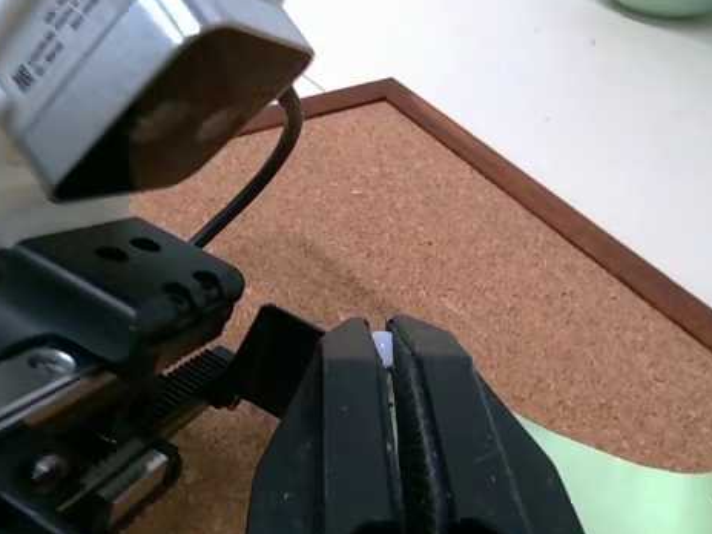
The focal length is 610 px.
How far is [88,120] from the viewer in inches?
3.30

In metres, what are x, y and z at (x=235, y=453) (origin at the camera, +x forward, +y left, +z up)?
(0.172, 0.035, -0.055)

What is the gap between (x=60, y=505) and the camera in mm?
103

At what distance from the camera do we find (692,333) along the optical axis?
22.9 centimetres

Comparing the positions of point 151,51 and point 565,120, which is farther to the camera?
point 565,120

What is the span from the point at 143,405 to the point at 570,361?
149mm

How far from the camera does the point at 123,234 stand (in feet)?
0.388

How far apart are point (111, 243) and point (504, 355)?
0.144 m

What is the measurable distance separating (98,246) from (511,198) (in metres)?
0.213

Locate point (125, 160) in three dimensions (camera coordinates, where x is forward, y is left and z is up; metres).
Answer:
(0.094, 0.037, 0.017)

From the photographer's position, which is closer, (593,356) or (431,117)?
(593,356)

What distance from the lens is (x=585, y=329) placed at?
0.225 metres

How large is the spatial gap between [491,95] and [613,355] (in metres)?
0.208

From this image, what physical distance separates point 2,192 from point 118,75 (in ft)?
0.118

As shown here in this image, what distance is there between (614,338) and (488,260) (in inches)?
2.18

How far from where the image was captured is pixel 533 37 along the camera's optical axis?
45.5 centimetres

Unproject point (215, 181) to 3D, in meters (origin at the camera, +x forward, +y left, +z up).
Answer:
(0.272, 0.064, 0.038)

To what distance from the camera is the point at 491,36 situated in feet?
1.469

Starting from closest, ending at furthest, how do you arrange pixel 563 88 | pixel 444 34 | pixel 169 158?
1. pixel 169 158
2. pixel 563 88
3. pixel 444 34

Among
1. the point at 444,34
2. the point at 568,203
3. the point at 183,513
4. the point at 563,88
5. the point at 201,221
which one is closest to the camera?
the point at 183,513

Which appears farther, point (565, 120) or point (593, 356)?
point (565, 120)

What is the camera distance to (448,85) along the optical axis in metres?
0.381

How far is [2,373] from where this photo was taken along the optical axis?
0.087 metres
